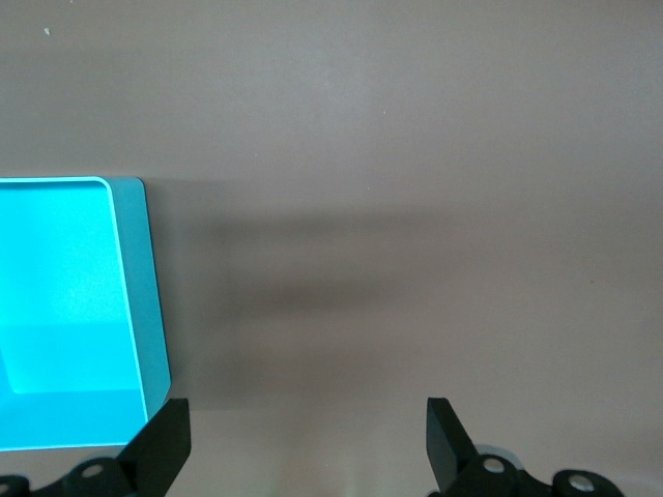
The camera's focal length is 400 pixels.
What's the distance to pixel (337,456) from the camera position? 0.623 meters
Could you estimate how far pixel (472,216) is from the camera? 0.522 meters
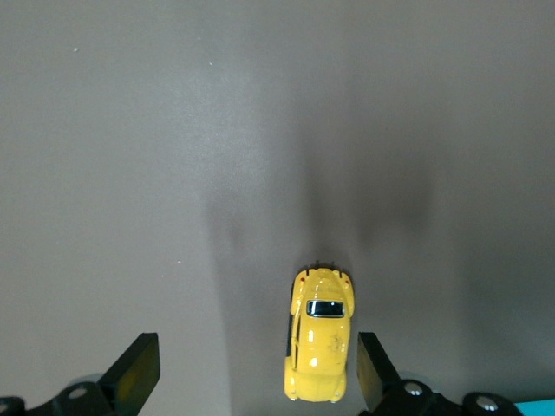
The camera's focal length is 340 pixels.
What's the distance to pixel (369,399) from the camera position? 0.126 meters
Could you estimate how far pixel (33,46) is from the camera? 0.225 meters
